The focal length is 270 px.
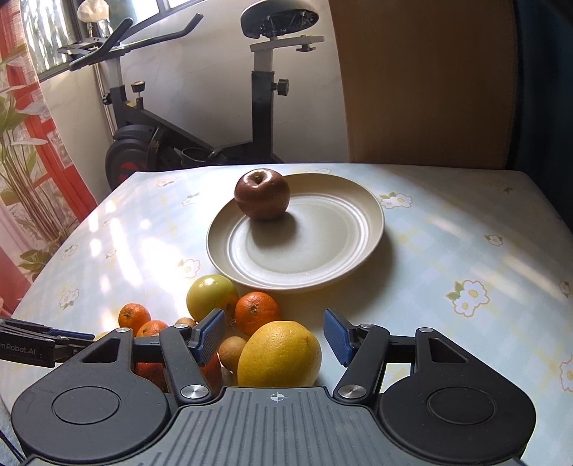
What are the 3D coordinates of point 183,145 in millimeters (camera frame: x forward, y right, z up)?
(866, -340, 377)

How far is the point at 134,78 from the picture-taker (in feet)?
3.095

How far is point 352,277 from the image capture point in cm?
24.7

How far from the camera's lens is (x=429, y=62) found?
27.9 cm

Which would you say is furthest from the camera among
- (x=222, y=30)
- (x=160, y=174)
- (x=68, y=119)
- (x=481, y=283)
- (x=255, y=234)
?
(x=68, y=119)

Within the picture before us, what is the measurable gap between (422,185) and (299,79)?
30.48 inches

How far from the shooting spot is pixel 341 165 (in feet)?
1.375

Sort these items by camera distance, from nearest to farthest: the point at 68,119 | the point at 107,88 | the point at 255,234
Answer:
1. the point at 255,234
2. the point at 68,119
3. the point at 107,88

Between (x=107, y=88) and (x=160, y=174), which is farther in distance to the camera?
(x=107, y=88)

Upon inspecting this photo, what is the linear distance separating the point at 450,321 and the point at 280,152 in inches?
41.16

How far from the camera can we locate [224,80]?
91.5cm

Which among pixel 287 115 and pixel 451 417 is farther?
pixel 287 115

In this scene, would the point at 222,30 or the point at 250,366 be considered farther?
the point at 222,30

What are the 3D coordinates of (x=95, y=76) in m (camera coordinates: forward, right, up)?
(0.896, -0.930, 0.886)

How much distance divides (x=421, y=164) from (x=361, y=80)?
0.592 ft

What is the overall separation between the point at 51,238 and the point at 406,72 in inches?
39.67

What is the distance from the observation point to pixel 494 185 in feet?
1.002

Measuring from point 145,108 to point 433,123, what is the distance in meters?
1.246

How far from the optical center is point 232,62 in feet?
2.794

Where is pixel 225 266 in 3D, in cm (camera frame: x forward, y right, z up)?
(27.4, -5.4, -1.6)

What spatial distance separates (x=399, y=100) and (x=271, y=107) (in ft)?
1.508

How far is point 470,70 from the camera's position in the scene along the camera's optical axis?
25.9 cm

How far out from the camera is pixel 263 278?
0.263m
